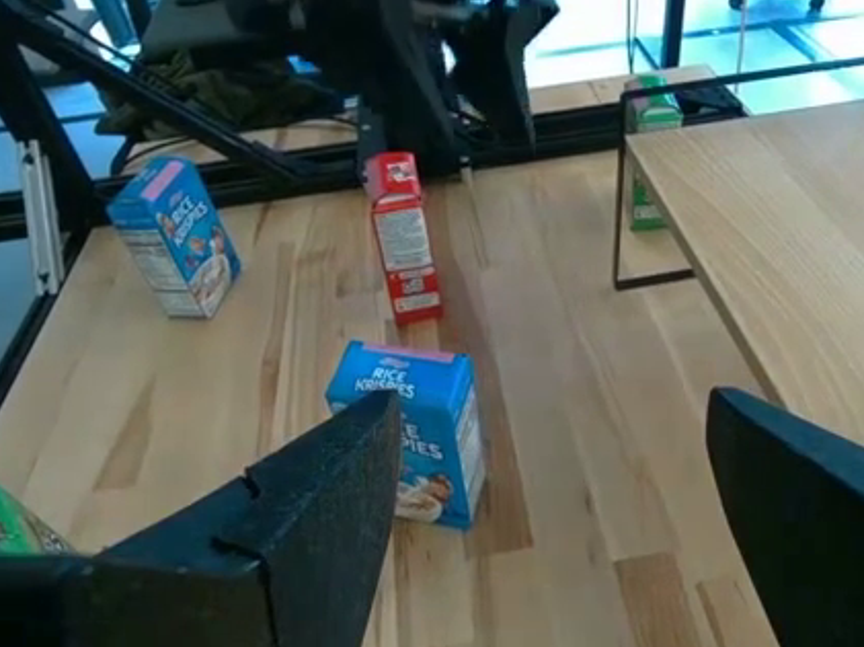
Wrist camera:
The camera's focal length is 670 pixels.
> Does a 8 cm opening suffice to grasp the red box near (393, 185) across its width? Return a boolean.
true
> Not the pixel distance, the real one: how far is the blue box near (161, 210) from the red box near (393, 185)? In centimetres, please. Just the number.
19.4
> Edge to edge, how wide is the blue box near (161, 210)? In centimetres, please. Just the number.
7.8
